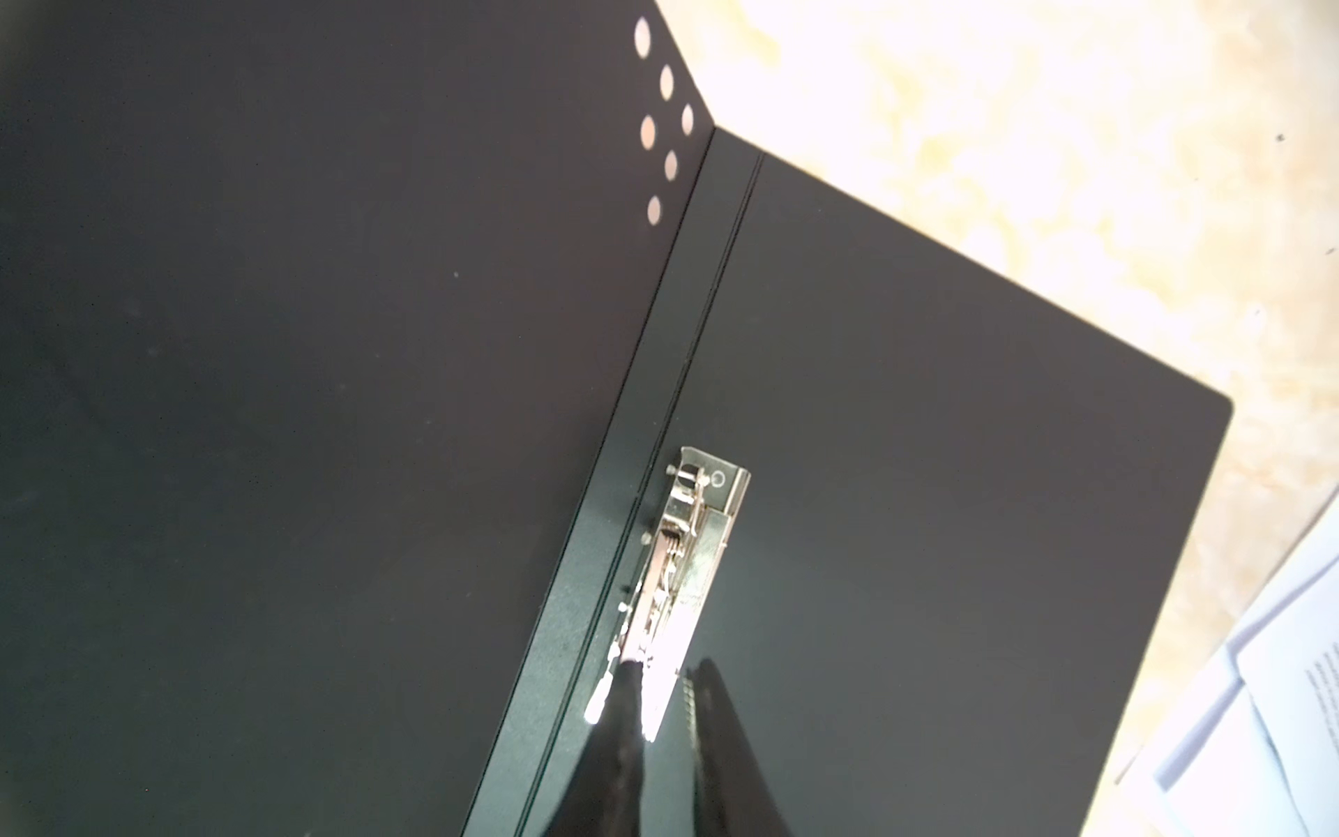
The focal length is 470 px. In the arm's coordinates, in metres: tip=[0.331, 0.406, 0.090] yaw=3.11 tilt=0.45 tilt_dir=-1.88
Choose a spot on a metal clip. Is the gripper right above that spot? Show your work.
Metal clip: at (708, 483)
Where the gripper would land: (632, 563)
Offset right in the image ~ 0.026 m
Offset up in the image ~ 0.027 m
Image right, in the arm's axes = (cos(yaw), sin(yaw)) = (cos(3.11), sin(3.11)) = (-1.000, 0.032)
Image up, in the arm's axes = (-sin(yaw), cos(yaw)) = (-0.032, -1.000)
Move = offset right * image right + offset up * image up = 0.026 * (-1.000, 0.032) + 0.027 * (-0.032, -1.000) = (-0.027, -0.026) m
New position = tip + move = (0.331, 0.406) + (-0.027, -0.026) = (0.304, 0.380) m
Distance to move = sqrt((-0.027)**2 + (-0.026)**2) = 0.037 m
Lined up (within 0.02 m)? 0.037 >= 0.02, so no
